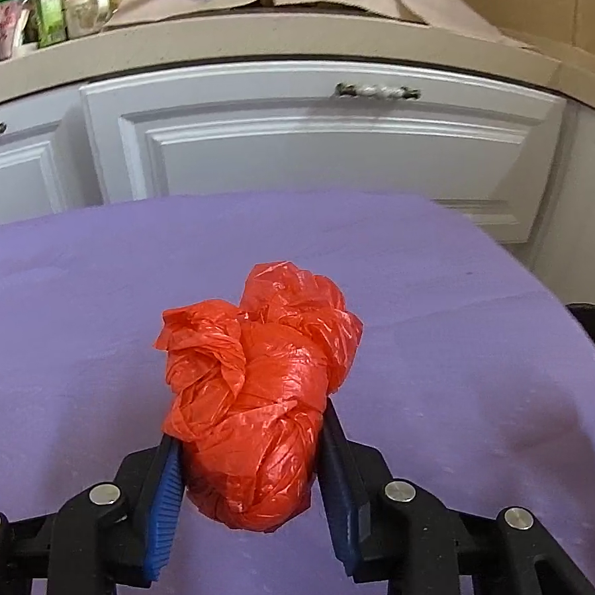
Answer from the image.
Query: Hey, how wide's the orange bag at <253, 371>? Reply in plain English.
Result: I'd say 4.2 cm.
